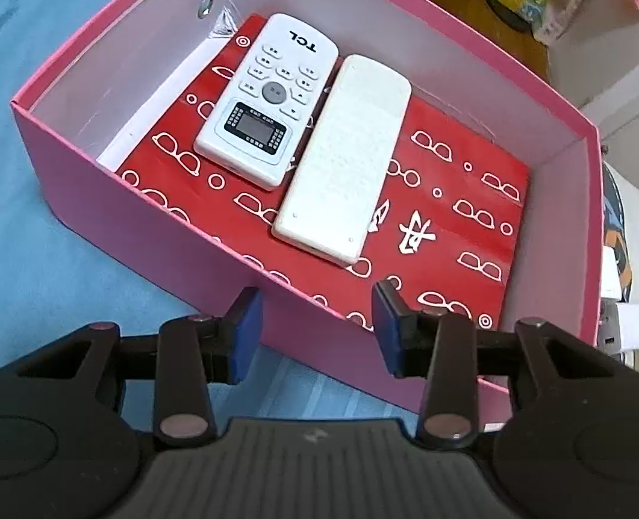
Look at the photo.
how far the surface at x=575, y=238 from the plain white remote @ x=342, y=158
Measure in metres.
0.156 metres.
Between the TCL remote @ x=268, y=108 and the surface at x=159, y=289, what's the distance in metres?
0.125 metres.
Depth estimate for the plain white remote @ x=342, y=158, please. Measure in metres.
0.268 metres.
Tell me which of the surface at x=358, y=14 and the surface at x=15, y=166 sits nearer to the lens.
The surface at x=15, y=166.
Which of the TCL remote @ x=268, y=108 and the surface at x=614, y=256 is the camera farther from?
The surface at x=614, y=256.
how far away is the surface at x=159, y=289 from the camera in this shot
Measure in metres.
0.240 metres.
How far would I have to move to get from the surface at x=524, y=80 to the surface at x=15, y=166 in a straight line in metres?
0.333 metres.
